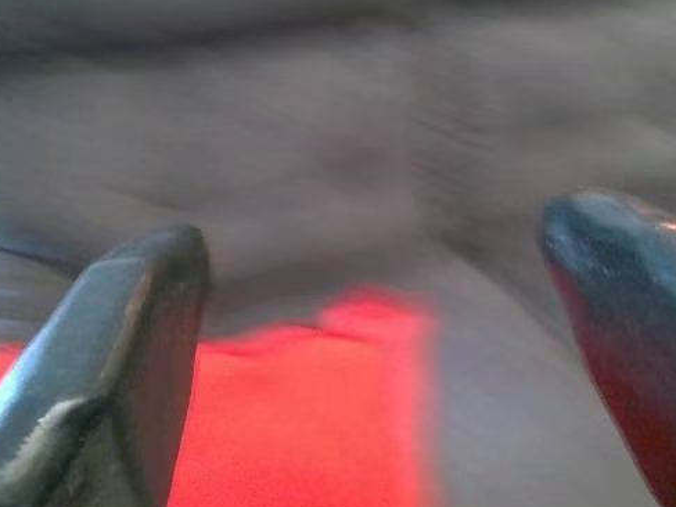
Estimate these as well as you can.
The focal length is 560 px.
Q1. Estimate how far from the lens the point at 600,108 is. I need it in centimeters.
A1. 88.4 centimeters.

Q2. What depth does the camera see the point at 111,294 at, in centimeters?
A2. 6.8 centimeters.

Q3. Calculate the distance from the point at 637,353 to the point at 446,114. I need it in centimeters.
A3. 82.4 centimeters.

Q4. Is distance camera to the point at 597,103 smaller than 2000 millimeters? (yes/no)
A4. Yes.

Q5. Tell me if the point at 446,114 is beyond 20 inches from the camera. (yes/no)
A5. Yes.

